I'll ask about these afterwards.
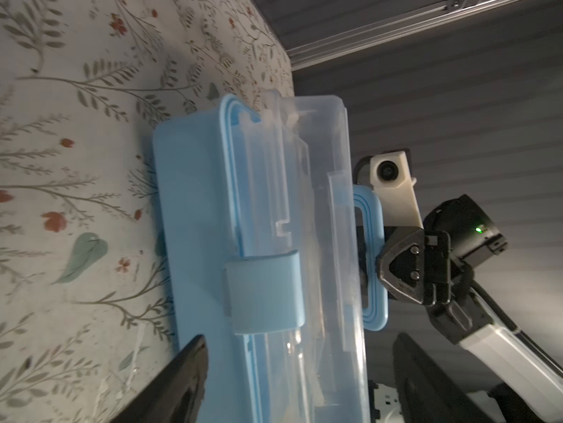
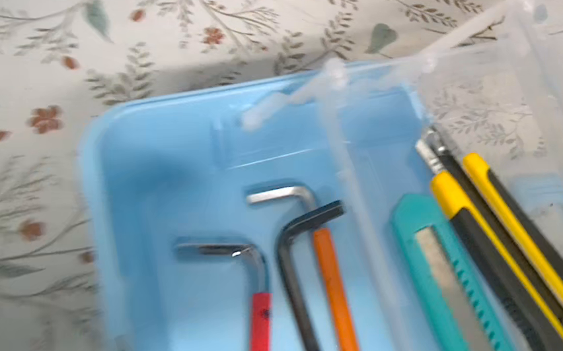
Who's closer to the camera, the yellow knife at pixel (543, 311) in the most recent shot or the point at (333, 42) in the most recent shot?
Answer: the yellow knife at pixel (543, 311) in the most recent shot
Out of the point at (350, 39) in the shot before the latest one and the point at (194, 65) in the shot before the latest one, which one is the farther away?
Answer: the point at (350, 39) in the shot before the latest one
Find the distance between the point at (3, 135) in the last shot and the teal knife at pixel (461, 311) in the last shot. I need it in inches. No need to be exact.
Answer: 10 inches
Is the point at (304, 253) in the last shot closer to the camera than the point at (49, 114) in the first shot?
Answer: nope
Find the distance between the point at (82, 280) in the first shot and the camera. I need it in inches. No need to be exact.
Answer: 6 inches
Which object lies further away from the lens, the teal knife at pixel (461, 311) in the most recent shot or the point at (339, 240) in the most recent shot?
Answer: the point at (339, 240) in the most recent shot
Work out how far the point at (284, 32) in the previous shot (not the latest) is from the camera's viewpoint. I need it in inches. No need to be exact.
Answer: 24 inches
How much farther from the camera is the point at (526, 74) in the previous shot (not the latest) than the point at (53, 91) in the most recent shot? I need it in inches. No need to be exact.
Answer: 9 inches
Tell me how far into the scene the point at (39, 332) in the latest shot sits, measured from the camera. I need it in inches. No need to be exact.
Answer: 10 inches
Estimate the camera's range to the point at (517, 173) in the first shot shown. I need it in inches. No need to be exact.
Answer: 21 inches
